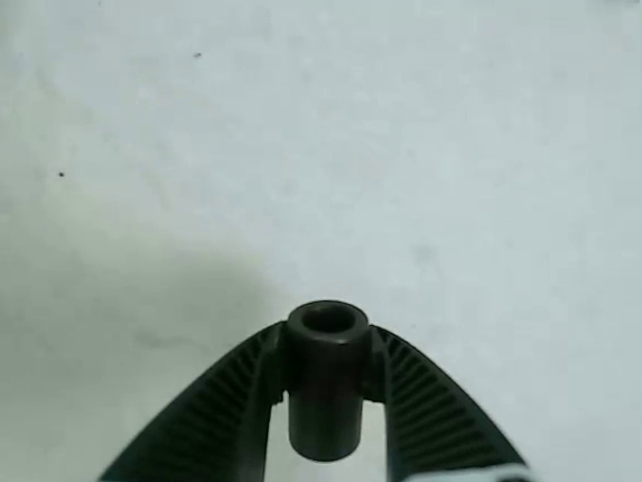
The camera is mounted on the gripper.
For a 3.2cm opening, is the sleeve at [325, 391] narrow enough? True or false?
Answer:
True
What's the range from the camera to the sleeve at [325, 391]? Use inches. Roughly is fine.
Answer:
About 5in
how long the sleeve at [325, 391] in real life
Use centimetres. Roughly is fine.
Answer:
About 4cm
